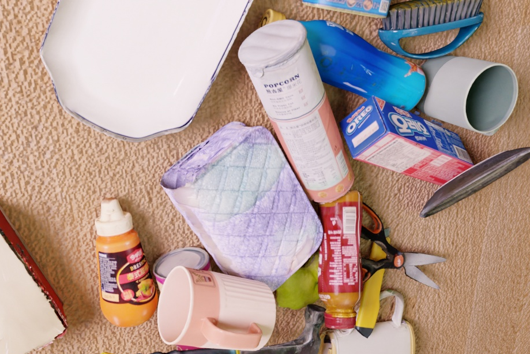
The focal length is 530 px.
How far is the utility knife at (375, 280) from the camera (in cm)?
78.2
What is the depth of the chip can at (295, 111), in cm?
59.3
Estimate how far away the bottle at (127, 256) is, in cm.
60.6
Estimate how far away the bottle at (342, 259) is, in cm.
68.1
